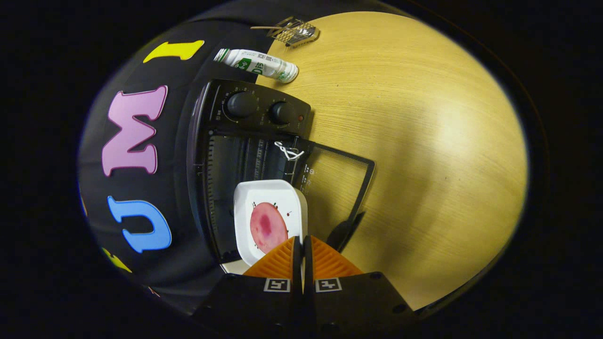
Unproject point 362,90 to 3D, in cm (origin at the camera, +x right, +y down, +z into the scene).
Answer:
(9.3, -16.0, 20.4)

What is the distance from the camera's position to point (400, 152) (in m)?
0.19

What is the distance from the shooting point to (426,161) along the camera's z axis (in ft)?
0.54

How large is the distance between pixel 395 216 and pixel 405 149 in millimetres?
115

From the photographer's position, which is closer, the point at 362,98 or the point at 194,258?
the point at 362,98

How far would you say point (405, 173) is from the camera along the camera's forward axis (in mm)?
186

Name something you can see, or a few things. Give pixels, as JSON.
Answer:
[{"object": "plate", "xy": [290, 199]}]

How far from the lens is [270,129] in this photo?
0.21 meters

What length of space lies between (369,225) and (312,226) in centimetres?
12.0

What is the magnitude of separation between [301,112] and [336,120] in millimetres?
60

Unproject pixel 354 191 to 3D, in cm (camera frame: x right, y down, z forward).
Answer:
(7.9, 3.0, 24.0)

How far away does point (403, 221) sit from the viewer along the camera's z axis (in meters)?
0.19

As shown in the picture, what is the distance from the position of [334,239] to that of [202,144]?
10.53 inches

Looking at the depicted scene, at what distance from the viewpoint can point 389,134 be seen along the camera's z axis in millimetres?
194

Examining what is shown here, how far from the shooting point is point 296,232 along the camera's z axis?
154 mm

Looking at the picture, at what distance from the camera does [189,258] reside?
51.5 centimetres

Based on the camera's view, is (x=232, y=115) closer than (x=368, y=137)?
Yes

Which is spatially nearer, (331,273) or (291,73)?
(331,273)
